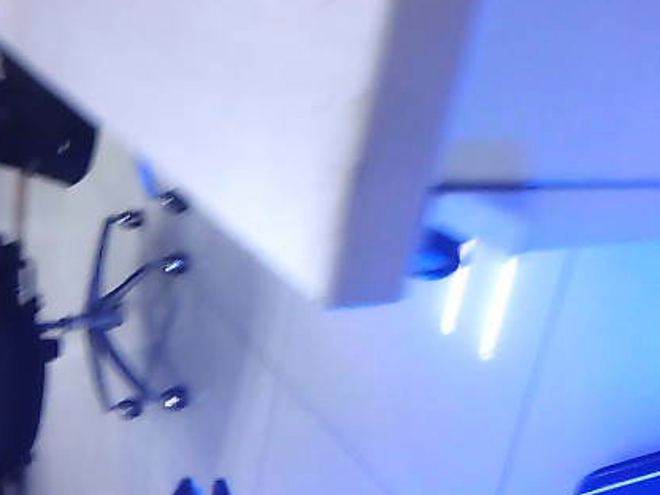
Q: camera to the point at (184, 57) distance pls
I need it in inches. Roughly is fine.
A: 9 in
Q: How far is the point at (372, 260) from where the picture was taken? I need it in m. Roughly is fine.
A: 0.18 m
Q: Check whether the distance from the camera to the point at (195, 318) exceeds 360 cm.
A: no
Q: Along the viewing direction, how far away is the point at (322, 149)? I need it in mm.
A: 168 mm
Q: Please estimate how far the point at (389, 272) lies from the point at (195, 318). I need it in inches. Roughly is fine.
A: 63 in
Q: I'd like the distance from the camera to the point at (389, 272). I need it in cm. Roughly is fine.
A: 18 cm
